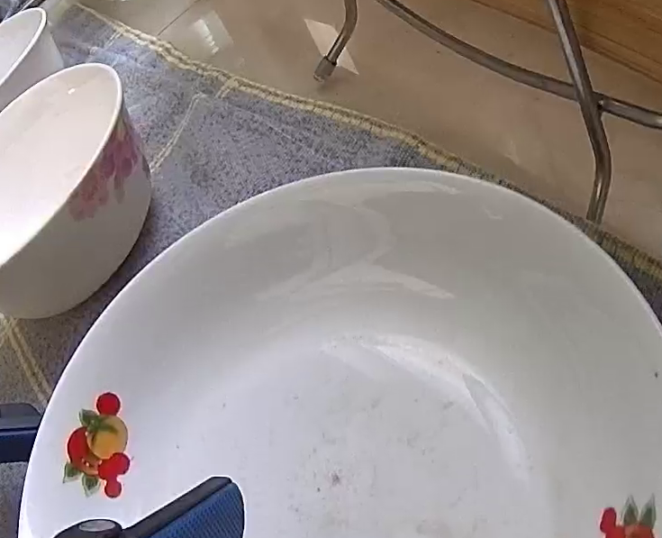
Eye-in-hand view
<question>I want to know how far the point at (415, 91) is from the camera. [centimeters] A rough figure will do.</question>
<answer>approximately 24 centimeters</answer>
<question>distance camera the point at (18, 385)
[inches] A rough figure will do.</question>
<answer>approximately 10 inches</answer>
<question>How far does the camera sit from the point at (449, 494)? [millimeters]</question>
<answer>approximately 150 millimeters</answer>
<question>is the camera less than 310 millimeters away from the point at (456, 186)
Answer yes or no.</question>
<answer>yes</answer>
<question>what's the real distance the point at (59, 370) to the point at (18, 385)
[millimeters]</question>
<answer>approximately 25 millimeters</answer>
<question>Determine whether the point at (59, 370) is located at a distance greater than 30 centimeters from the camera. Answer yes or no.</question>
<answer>no</answer>
